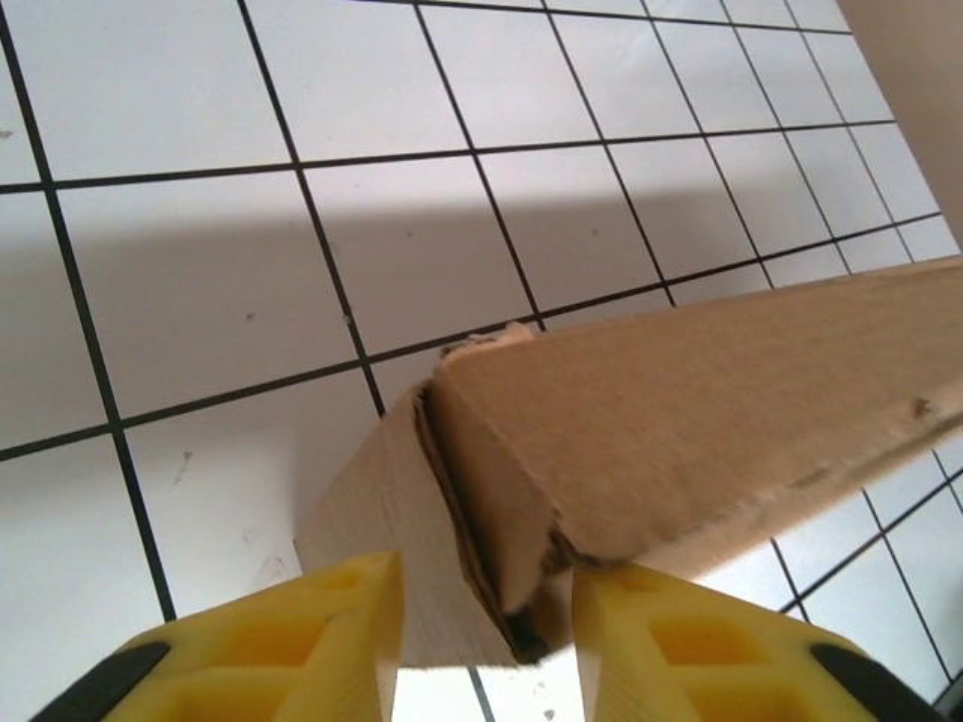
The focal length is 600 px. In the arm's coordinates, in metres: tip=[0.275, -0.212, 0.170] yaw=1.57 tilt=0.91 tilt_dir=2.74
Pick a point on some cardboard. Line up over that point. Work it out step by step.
Cardboard: at (664, 439)
Where the gripper would land: (458, 581)
Offset right in the image ≈ 0.028 m
Offset up in the image ≈ 0.023 m
Image right, in the arm's axes = (cos(yaw), sin(yaw)) = (cos(1.57), sin(1.57)) = (0.001, 1.000)
Image up, in the arm's axes = (-sin(yaw), cos(yaw)) = (-1.000, 0.001)
Move = offset right · image right + offset up · image up = 0.028 · (0.001, 1.000) + 0.023 · (-1.000, 0.001) = (-0.023, 0.028) m
Target = tip + move = (0.275, -0.212) + (-0.023, 0.028) = (0.252, -0.184) m
Length of the move = √((-0.023)² + 0.028²) = 0.036 m
Lined up before moving (within 0.02 m)? 0.036 ≥ 0.02, so no
